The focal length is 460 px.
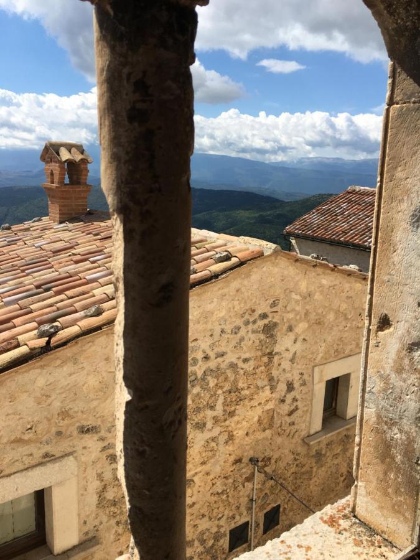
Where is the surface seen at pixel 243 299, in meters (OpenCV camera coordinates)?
(0.36, 0.21, 4.89)

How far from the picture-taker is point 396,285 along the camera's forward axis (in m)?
2.56

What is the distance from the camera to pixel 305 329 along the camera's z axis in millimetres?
5613

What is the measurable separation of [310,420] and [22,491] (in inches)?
144

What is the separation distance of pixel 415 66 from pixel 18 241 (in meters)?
7.02

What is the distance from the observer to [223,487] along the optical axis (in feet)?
17.2

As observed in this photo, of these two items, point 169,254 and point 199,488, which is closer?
point 169,254

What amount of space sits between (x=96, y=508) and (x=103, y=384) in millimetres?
1226

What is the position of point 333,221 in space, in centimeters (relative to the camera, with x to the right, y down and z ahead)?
(418, -198, 1542)

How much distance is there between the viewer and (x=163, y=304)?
1.54 metres

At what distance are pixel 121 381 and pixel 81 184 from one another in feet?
27.4

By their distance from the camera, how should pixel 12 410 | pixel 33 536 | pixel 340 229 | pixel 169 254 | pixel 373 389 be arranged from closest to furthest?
pixel 169 254 < pixel 373 389 < pixel 12 410 < pixel 33 536 < pixel 340 229

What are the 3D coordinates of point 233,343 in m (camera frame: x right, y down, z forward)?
(0.25, 0.68, 4.95)

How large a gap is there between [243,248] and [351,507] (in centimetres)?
290

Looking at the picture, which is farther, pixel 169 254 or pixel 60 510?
pixel 60 510

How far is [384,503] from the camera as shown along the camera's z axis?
2.75m

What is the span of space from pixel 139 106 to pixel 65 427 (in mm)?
3296

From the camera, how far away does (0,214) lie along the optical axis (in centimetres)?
7638

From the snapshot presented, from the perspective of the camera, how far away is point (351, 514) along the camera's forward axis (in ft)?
9.66

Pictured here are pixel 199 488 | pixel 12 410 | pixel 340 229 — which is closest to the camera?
pixel 12 410

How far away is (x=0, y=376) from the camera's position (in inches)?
135

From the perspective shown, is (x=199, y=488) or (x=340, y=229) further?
(x=340, y=229)

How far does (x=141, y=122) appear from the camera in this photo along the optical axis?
4.54ft
